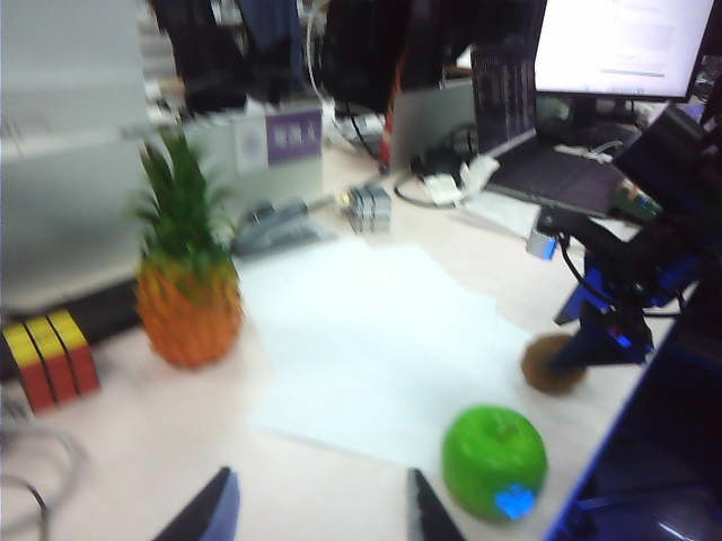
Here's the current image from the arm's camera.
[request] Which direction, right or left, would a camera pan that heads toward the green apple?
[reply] right
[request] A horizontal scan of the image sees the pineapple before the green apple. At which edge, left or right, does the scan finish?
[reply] right
